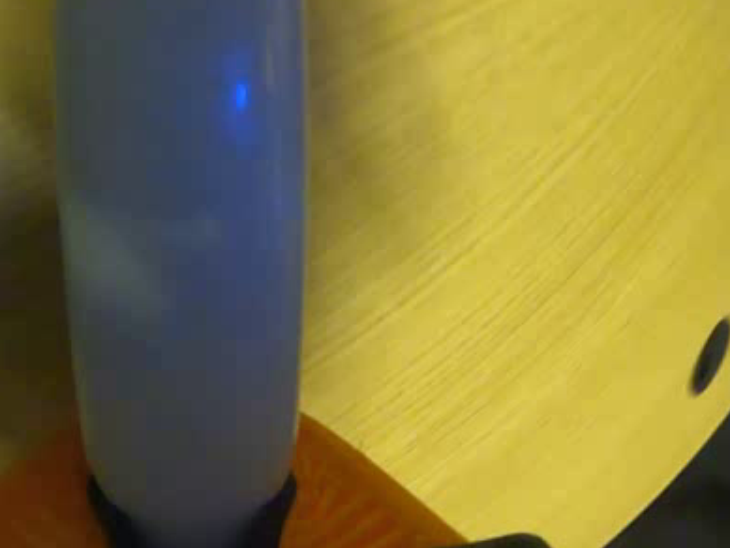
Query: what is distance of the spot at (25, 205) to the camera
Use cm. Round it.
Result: 11 cm
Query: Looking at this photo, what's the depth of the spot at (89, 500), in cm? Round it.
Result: 9 cm
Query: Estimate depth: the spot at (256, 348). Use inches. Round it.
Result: 3 in
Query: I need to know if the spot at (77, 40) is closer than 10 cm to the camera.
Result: yes
